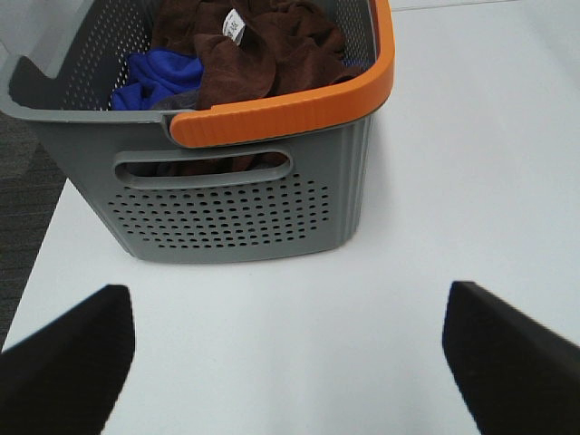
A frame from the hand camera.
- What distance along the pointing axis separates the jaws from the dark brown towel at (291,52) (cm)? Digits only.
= 38.8
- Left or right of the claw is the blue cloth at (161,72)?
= left
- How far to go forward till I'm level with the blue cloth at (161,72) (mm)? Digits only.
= 377
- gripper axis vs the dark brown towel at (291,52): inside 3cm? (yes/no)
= No.
